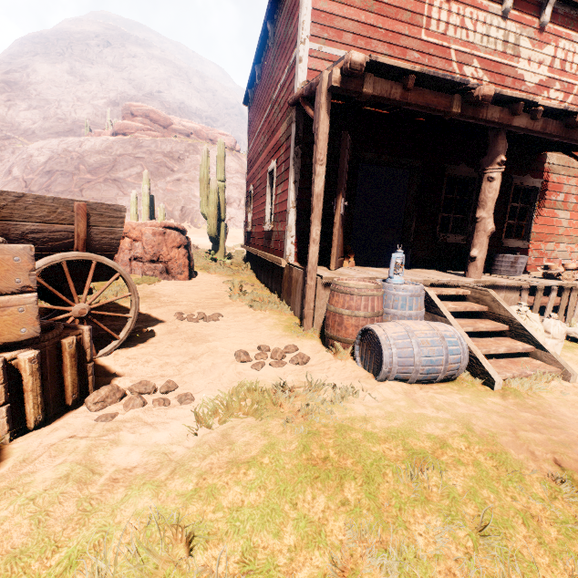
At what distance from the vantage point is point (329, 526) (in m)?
1.42

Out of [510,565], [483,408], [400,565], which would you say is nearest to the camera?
[400,565]

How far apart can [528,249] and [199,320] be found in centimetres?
851

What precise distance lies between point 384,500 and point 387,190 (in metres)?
15.5

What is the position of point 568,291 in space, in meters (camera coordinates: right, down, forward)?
(5.44, 0.05, 5.68)

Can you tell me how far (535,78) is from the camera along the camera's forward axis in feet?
22.4

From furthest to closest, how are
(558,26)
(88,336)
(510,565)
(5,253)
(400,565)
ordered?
(558,26), (88,336), (5,253), (510,565), (400,565)

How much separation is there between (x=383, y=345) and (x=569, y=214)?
8696 millimetres

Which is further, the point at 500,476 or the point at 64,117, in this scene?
the point at 64,117

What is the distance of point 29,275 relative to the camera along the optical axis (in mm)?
1775

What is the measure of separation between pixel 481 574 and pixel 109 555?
5.12 feet

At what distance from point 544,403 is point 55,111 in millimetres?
86090

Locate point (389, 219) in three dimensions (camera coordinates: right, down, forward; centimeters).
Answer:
(529, -365, 1530)

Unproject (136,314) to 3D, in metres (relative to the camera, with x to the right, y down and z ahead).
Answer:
(-1.75, 0.29, 3.34)

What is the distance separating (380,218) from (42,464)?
1558 cm

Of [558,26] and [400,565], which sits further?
[558,26]

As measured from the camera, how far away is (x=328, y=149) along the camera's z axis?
5.88 meters

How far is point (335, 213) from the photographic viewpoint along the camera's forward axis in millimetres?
4809

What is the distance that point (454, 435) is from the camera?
2.15 meters

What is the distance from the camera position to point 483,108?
4.29 metres

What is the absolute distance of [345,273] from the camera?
4.69 metres

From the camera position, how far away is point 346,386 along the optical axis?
2684 mm

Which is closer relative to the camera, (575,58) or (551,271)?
(551,271)
